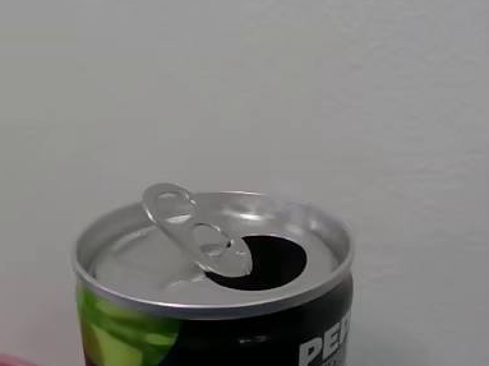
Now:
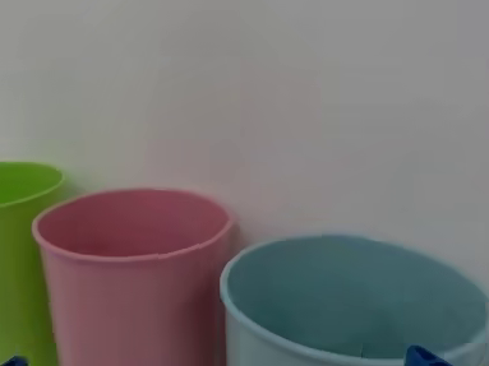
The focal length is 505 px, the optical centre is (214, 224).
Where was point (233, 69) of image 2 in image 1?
[39, 184]
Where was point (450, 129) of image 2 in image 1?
[394, 290]
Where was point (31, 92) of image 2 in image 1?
out of view
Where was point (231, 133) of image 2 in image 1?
[54, 278]
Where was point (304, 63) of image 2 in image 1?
[148, 179]
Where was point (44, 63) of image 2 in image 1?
out of view
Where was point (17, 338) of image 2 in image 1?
out of view
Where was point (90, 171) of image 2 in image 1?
out of view
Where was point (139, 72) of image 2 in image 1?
out of view
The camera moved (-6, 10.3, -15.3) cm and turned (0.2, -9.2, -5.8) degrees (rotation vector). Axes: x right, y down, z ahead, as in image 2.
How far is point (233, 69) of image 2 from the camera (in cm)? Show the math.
Match in image 1: (39, 184)
Lens distortion: small
Without the rotation = (39, 184) rotated by (-0.2, 9.2, 5.8) degrees = (130, 175)
Disparity in y = 175 - 69 = 106 px
Pixels from centre = 175 - 224 = -49 px
Depth = (focal length * move down - pixels from centre * move ahead) / disparity = (505 * 10.3 - (-49) * (-15.3)) / 106 = (5201.5 - 749.7) / 106 = 4451.8 / 106 = 42.0 cm
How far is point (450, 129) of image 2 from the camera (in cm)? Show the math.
Match in image 1: (394, 290)
Lens distortion: small
Without the rotation = (394, 290) rotated by (-0.2, 9.2, 5.8) degrees = (483, 320)
Disparity in y = 320 - 129 = 191 px
Pixels from centre = 320 - 224 = 96 px
Depth = (focal length * move down - pixels from centre * move ahead) / disparity = (505 * 10.3 - 96 * (-15.3)) / 191 = (5201.5 - (-1468.8)) / 191 = 6670.3 / 191 = 34.9 cm
